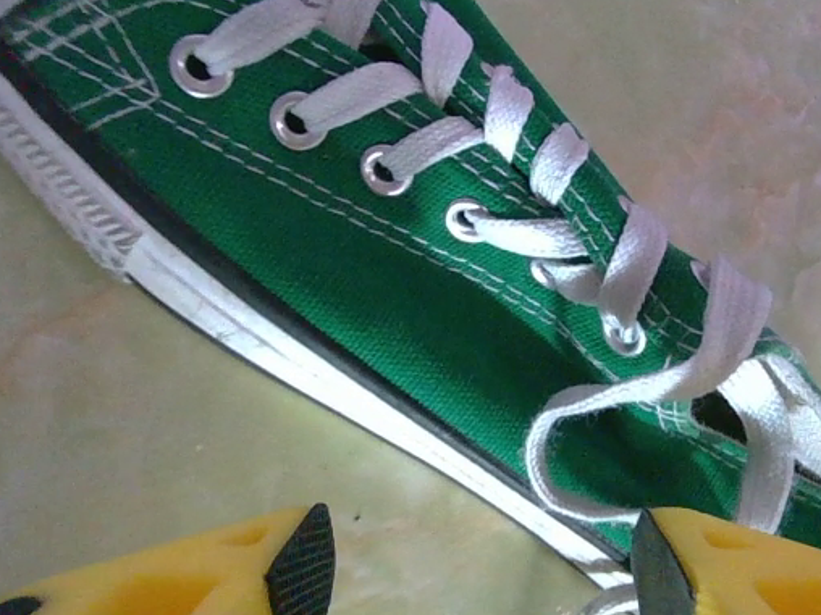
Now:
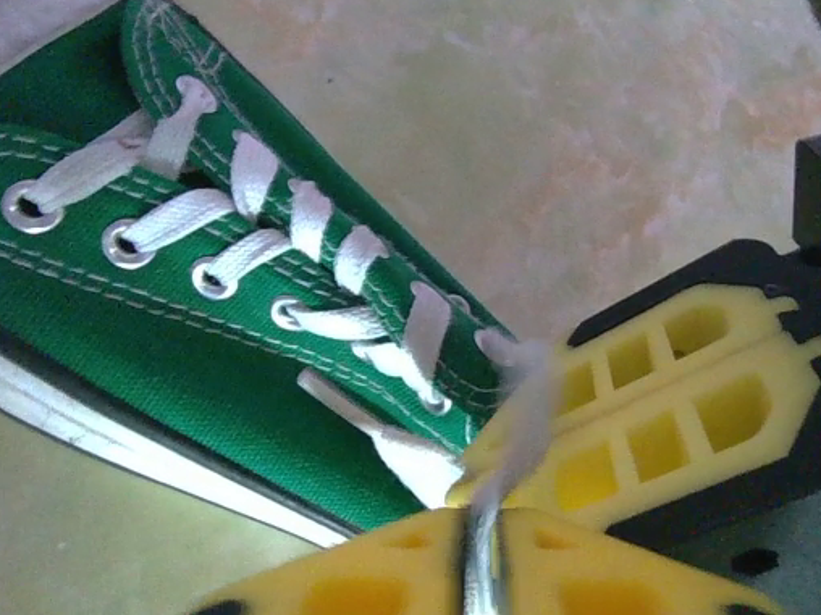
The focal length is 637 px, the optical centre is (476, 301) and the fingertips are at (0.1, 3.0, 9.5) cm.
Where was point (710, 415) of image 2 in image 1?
out of view
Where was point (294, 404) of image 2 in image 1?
[458, 325]
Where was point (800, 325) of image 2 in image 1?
out of view
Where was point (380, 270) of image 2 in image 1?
[588, 177]
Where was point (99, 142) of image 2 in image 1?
out of view
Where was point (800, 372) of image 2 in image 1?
out of view
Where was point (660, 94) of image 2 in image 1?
out of view
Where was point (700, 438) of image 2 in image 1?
out of view
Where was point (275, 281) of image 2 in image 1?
[458, 179]
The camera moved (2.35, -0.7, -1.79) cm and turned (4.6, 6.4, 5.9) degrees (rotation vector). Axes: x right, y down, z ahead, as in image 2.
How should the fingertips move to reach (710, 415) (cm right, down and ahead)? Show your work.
Match in image 1: out of view, so can't triangulate
Depth ~ 9.2 cm
Right of the camera = (x - centre x) * depth / focal length = (710 - 476) * 9.2 / 637 = 3.4 cm
Down from the camera = (y - centre y) * depth / focal length = (415 - 301) * 9.2 / 637 = 1.6 cm
Offset = (right, down, depth) - fingertips = (3.4, 1.6, 9.2) - (0.1, 3.0, 9.5) = (3.3, -1.4, -0.3) cm
Would the fingertips close on that exact spot? maybe
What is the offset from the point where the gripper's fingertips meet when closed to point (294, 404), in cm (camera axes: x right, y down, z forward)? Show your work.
Match in image 1: (458, 325)
Lens distortion: small
Without the rotation = (458, 325) rotated by (-4.6, -6.4, -5.9) degrees = (391, 382)
Disparity in x = 391 - 294 = 97 px
Pixels from centre = 391 - 476 = -85 px
Depth = (focal length * move right - pixels from centre * move ahead) / disparity = (637 * 2.35 - (-85) * (-1.79)) / 97 = (1496.95 - 152.15) / 97 = 1344.8 / 97 = 13.9 cm
Right of the camera = (x - centre x) * depth / focal length = (294 - 476) * 13.9 / 637 = -4.0 cm
Down from the camera = (y - centre y) * depth / focal length = (404 - 301) * 13.9 / 637 = 2.2 cm
Offset = (right, down, depth) - fingertips = (-4.0, 2.2, 13.9) - (0.1, 3.0, 9.5) = (-4.1, -0.8, 4.4) cm
Would the fingertips close on that exact spot? no
